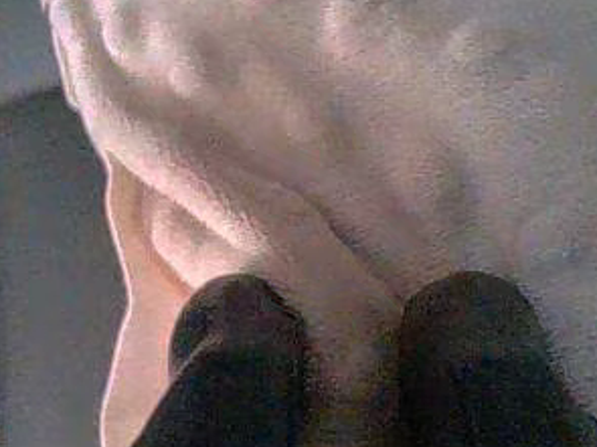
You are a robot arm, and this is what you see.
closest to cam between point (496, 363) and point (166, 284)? point (496, 363)
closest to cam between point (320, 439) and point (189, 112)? point (320, 439)
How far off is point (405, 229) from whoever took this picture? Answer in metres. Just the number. 0.107
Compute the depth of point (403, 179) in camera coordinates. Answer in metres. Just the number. 0.109
